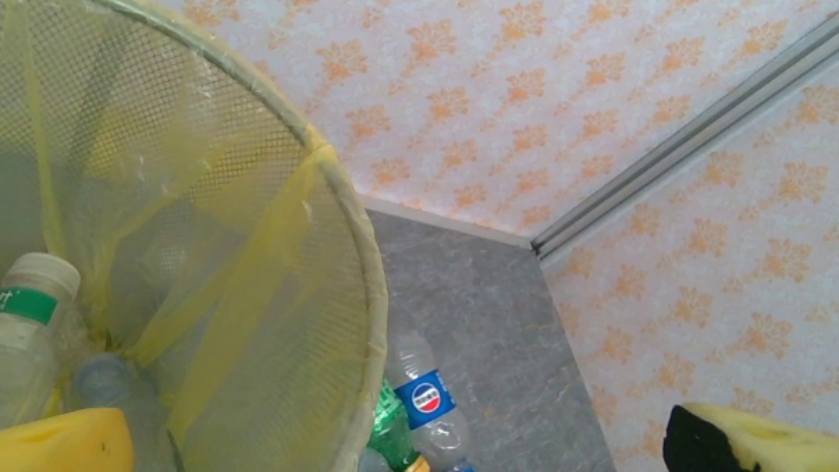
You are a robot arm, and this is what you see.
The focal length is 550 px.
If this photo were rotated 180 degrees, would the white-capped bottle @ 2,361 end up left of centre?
no
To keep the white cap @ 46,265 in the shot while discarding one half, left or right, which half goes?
right
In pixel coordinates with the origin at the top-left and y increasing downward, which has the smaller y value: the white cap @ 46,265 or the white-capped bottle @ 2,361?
the white cap
